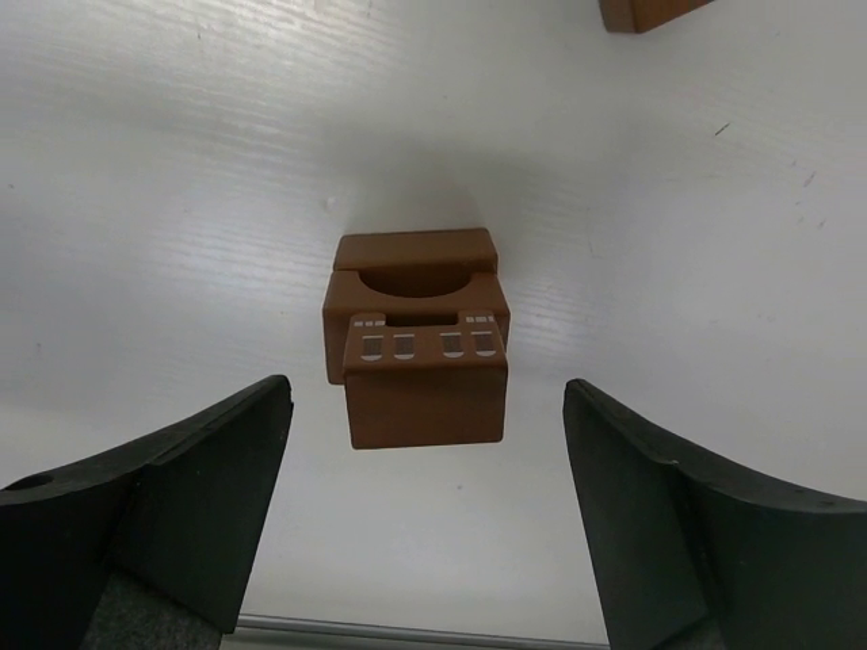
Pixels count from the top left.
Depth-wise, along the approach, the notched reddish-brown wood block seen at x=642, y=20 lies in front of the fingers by 89 mm.
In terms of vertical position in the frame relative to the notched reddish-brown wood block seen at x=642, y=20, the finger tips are further down.
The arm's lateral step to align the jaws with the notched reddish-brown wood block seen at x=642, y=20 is 64 mm to the right.
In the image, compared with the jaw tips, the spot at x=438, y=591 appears lower.
